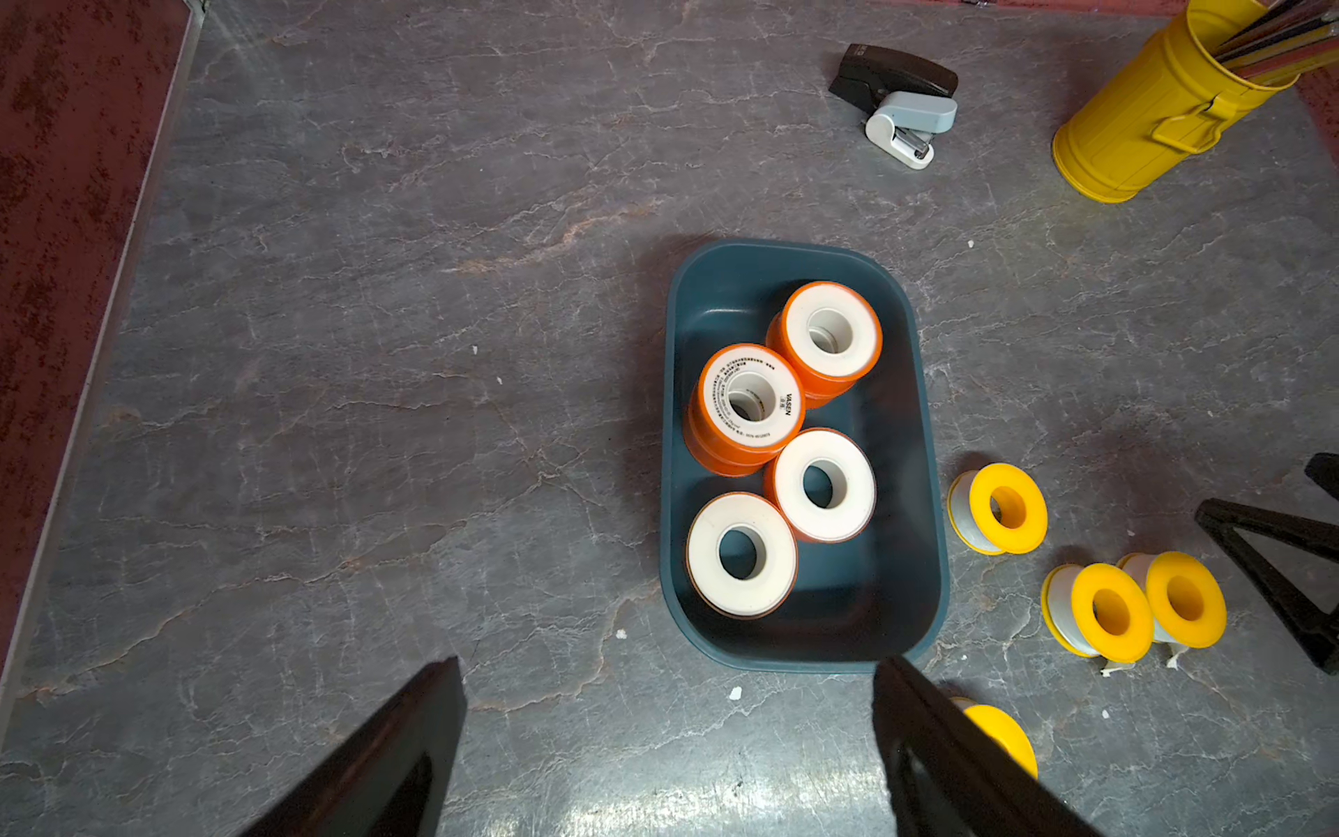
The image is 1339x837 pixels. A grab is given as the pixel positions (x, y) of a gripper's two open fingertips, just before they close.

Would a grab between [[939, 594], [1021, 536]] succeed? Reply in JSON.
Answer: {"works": false, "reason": "finger_hits_object"}

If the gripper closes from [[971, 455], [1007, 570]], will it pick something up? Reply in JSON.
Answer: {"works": true}

